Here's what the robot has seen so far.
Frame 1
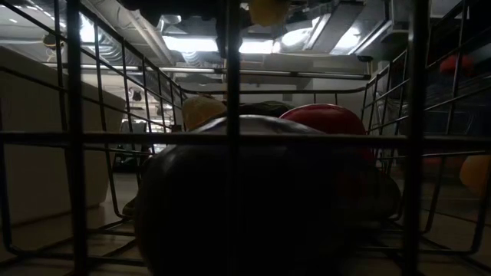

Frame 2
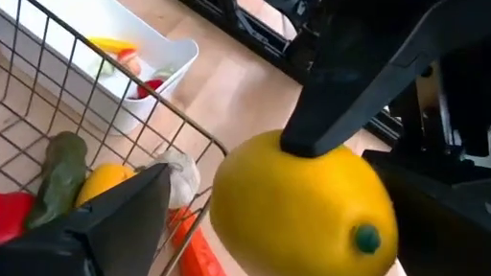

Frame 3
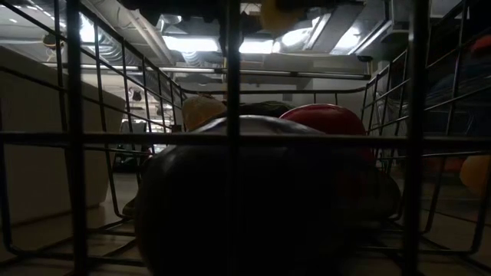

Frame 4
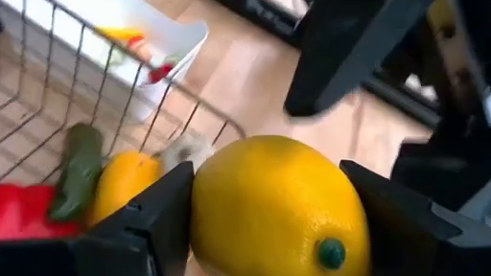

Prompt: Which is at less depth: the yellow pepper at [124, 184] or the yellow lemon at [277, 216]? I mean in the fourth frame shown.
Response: The yellow lemon

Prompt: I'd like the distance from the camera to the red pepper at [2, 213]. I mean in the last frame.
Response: Approx. 207 mm

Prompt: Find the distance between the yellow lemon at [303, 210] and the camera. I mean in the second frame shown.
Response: Approx. 81 mm

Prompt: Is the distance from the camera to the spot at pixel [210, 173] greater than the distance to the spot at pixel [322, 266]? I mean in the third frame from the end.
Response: Yes

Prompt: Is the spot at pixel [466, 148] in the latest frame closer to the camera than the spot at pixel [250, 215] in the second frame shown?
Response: No

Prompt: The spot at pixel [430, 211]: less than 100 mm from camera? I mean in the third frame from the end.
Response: Yes

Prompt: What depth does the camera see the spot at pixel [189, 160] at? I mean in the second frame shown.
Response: Approx. 266 mm

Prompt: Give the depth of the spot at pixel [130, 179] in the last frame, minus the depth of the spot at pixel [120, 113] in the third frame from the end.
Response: -55 mm

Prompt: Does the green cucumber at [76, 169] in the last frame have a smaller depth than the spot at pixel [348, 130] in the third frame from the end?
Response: No

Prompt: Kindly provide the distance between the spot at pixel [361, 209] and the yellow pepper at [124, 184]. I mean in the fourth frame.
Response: Approx. 211 mm

